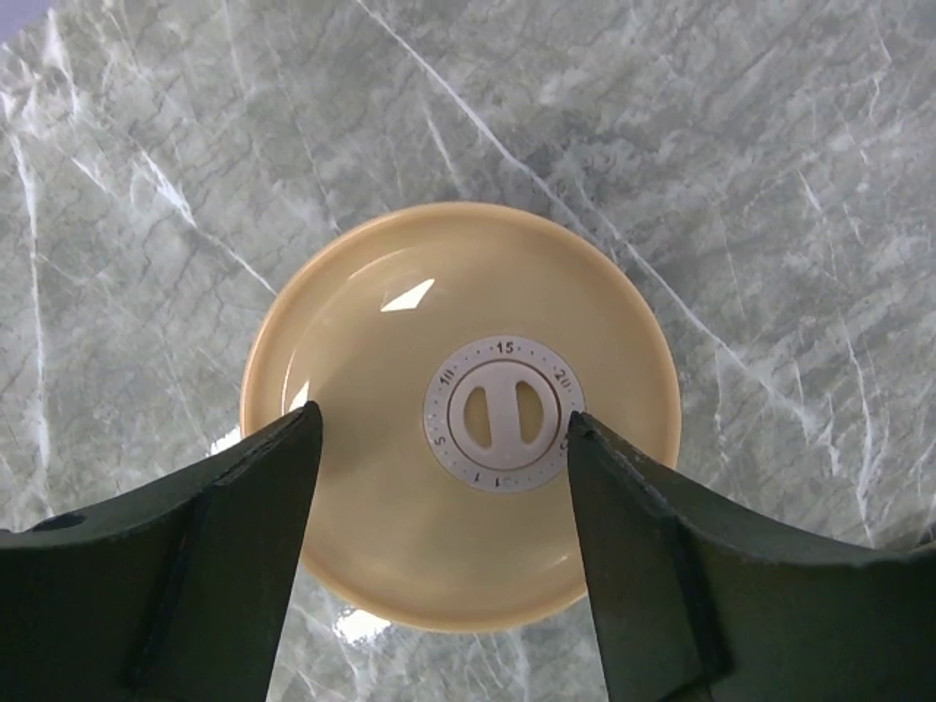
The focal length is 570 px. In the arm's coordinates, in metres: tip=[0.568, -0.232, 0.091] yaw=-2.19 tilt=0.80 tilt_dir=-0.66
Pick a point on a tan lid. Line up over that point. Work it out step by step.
Tan lid: at (449, 329)
Spot straight below the gripper: (443, 420)
Offset right in the picture ≈ 0.001 m
Offset up in the picture ≈ 0.024 m
Picture right, in the arm's axes = (cos(yaw), sin(yaw)) = (cos(-2.19), sin(-2.19)) = (-0.580, -0.814)
Picture up, in the arm's axes = (-sin(yaw), cos(yaw)) = (0.814, -0.580)
Move = offset right × picture right + offset up × picture up = 0.001 × (-0.580, -0.814) + 0.024 × (0.814, -0.580) = (0.019, -0.015) m
Goal = tip + move = (0.568, -0.232) + (0.019, -0.015) = (0.587, -0.247) m
Distance to move = √(0.019² + (-0.015)²) = 0.024 m
Lined up before the move (within 0.02 m)? 0.024 ≥ 0.02, so no
